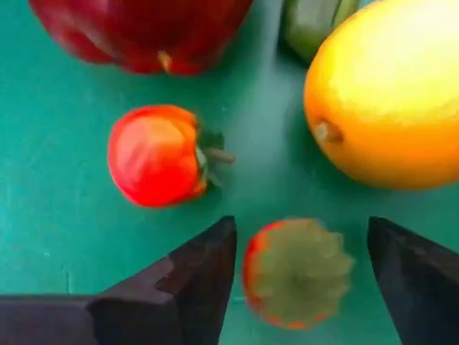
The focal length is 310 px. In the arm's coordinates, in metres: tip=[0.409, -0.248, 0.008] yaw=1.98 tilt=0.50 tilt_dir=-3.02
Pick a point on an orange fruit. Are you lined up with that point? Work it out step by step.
Orange fruit: at (441, 91)
Where the gripper would land: (303, 229)
Gap right in the picture ≈ 0.020 m
Gap up in the picture ≈ 0.033 m
Picture right, in the arm's axes = (cos(yaw), sin(yaw)) = (cos(1.98), sin(1.98)) = (-0.398, 0.917)
Picture up, in the arm's axes = (-sin(yaw), cos(yaw)) = (-0.917, -0.398)
Move = gap right · picture right + gap up · picture up = 0.020 · (-0.398, 0.917) + 0.033 · (-0.917, -0.398) = (-0.038, 0.005) m
Target = tip + move = (0.409, -0.248) + (-0.038, 0.005) = (0.371, -0.243) m
Distance to move = √((-0.038)² + 0.005²) = 0.038 m
Lined up (within 0.02 m)? 0.038 ≥ 0.02, so no
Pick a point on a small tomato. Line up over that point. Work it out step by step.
Small tomato: at (295, 271)
Where the gripper would land: (303, 229)
Gap right in the picture ≈ -0.007 m
Gap up in the picture ≈ -0.011 m
Picture right, in the arm's axes = (cos(yaw), sin(yaw)) = (cos(1.98), sin(1.98)) = (-0.398, 0.917)
Picture up, in the arm's axes = (-sin(yaw), cos(yaw)) = (-0.917, -0.398)
Move = gap right · picture right + gap up · picture up = -0.007 · (-0.398, 0.917) + (-0.011) · (-0.917, -0.398) = (0.013, -0.002) m
Target = tip + move = (0.409, -0.248) + (0.013, -0.002) = (0.422, -0.250) m
Distance to move = √(0.013² + (-0.002)²) = 0.013 m
Lined up before the move (within 0.02 m)? 0.013 < 0.02, so yes
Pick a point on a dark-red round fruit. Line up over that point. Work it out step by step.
Dark-red round fruit: at (143, 34)
Where the gripper would land: (303, 229)
Gap right in the picture ≈ -0.046 m
Gap up in the picture ≈ 0.046 m
Picture right, in the arm's axes = (cos(yaw), sin(yaw)) = (cos(1.98), sin(1.98)) = (-0.398, 0.917)
Picture up, in the arm's axes = (-sin(yaw), cos(yaw)) = (-0.917, -0.398)
Move = gap right · picture right + gap up · picture up = -0.046 · (-0.398, 0.917) + 0.046 · (-0.917, -0.398) = (-0.024, -0.060) m
Target = tip + move = (0.409, -0.248) + (-0.024, -0.060) = (0.385, -0.308) m
Distance to move = √((-0.024)² + (-0.060)²) = 0.065 m
Lined up before the move (within 0.02 m)? 0.065 ≥ 0.02, so no
